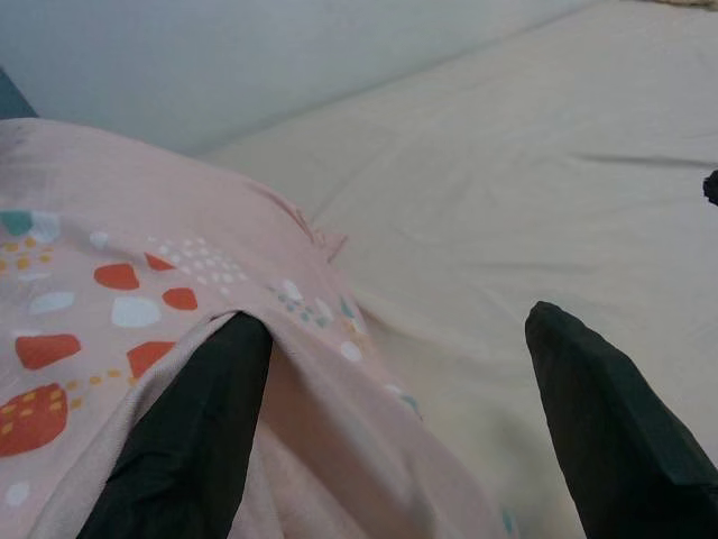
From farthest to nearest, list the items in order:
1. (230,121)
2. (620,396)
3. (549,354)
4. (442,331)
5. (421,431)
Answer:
(230,121) → (442,331) → (421,431) → (549,354) → (620,396)

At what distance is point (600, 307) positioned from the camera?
1.611 ft

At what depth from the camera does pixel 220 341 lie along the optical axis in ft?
0.279

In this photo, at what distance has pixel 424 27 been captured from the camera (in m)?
0.915

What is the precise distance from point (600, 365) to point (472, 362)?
0.403 meters

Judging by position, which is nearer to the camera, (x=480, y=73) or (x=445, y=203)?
(x=445, y=203)

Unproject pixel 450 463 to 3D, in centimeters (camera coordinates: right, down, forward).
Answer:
(3.2, 7.3, 16.9)

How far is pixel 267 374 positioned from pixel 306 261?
0.351 meters

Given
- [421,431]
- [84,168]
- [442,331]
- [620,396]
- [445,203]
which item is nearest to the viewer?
[620,396]

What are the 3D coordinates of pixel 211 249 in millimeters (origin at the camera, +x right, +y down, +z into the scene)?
(-108, -12, 324)

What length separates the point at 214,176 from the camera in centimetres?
49.3

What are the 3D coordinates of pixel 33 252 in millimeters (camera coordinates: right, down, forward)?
(-194, -9, 265)

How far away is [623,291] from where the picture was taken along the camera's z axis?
502mm

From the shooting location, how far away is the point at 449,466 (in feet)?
0.538

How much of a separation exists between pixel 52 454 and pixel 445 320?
1.321 feet

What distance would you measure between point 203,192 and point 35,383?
27.4 centimetres

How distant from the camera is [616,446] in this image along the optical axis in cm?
6.9

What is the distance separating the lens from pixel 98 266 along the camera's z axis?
0.256m

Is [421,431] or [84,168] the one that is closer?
[421,431]

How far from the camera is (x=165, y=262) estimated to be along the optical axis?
27.7 centimetres

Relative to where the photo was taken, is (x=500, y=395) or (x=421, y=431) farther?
(x=500, y=395)

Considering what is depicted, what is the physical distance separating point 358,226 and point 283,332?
537 millimetres

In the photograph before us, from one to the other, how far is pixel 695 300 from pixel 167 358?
1.820 feet
